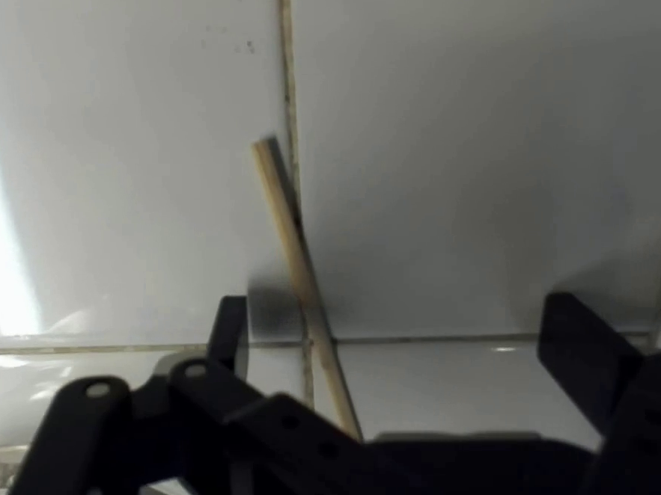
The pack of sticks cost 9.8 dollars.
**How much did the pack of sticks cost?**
9.8 dollars

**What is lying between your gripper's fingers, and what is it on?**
A thin pale wooden stick is lying on white tiles between the fingers.

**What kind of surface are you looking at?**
It is a surface of glossy white tiles with dirty grout lines.

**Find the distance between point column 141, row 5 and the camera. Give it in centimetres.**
I'd say 13.0 cm.

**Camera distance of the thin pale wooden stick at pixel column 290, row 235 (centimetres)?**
Estimated at 15.1 cm.

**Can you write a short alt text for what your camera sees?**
A black robotic gripper reaching toward a slim wooden stick on shiny white tiles.

